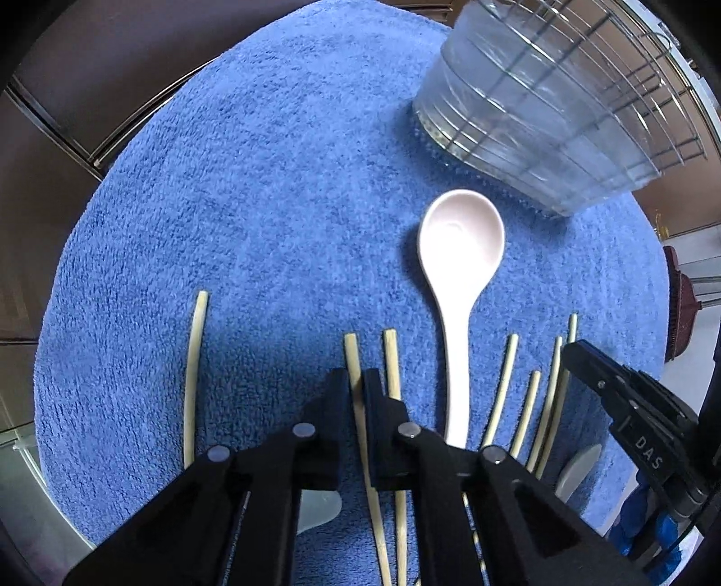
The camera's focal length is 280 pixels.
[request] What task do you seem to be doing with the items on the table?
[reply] Picking up sticks and utensils, perhaps to sort them
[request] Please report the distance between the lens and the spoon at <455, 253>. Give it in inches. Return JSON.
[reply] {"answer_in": 4.5}
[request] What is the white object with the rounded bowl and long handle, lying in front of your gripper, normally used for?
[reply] Scooping, stirring or eating food
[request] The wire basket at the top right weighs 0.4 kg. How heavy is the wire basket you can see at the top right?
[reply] 0.4 kg
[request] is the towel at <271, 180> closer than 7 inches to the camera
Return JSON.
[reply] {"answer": true}
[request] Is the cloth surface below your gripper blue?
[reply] Yes, it's blue.
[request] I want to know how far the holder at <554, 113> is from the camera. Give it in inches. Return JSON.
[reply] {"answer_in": 2.9}
